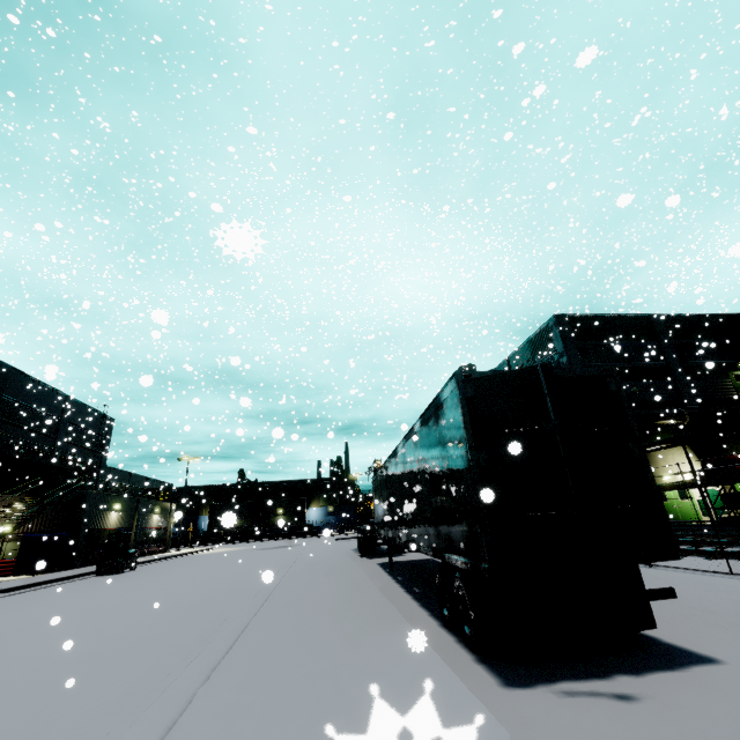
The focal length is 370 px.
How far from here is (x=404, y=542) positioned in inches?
422

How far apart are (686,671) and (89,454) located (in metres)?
48.9

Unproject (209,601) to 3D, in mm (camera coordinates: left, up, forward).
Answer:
(4406, -6378, 10180)

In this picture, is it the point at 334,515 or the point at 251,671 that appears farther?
the point at 334,515

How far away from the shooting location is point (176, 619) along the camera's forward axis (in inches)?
328

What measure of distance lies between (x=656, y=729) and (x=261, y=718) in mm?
3487

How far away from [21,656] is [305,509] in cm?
6533

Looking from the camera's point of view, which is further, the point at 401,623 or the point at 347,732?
the point at 401,623

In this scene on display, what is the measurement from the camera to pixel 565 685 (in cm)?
427

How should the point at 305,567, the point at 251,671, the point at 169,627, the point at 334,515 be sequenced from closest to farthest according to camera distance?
the point at 251,671, the point at 169,627, the point at 305,567, the point at 334,515

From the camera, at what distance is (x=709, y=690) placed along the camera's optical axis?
3.91 metres

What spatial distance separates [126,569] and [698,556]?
29.2 metres

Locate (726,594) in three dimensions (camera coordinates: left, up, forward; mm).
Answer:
(-6387, -4027, 6625)

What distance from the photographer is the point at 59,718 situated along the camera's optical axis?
394 centimetres

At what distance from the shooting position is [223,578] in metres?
15.1

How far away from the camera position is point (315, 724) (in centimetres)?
292

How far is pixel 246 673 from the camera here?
404 cm

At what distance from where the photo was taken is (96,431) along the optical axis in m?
40.8

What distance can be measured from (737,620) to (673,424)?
2391 cm

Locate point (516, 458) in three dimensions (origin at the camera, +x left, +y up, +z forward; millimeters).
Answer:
(-2018, -1221, 5105)

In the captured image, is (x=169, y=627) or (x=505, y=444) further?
(x=169, y=627)

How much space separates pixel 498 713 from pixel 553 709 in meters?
0.56

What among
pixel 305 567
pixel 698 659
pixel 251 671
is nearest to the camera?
pixel 251 671
